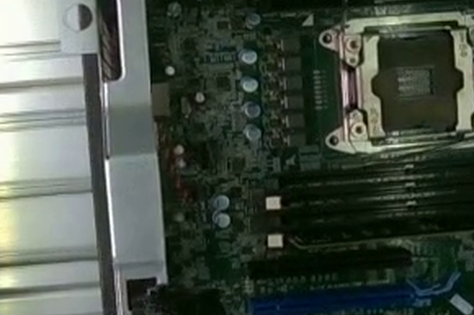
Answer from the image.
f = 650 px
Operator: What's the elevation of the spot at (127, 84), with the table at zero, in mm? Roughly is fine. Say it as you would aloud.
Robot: One hundred fifty-one millimetres
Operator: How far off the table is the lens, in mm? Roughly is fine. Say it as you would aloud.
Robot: Three hundred sixty-nine millimetres
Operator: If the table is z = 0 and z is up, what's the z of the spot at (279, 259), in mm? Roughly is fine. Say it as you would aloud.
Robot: Twenty-one millimetres
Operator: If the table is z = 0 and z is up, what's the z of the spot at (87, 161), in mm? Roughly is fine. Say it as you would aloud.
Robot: Zero millimetres
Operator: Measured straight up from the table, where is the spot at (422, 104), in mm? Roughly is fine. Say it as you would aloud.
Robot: Seventeen millimetres
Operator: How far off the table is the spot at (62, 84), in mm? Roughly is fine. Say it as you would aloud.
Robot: Zero millimetres
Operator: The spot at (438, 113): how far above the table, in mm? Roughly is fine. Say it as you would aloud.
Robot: Sixteen millimetres
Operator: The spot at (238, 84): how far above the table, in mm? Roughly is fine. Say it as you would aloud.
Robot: Seventeen millimetres
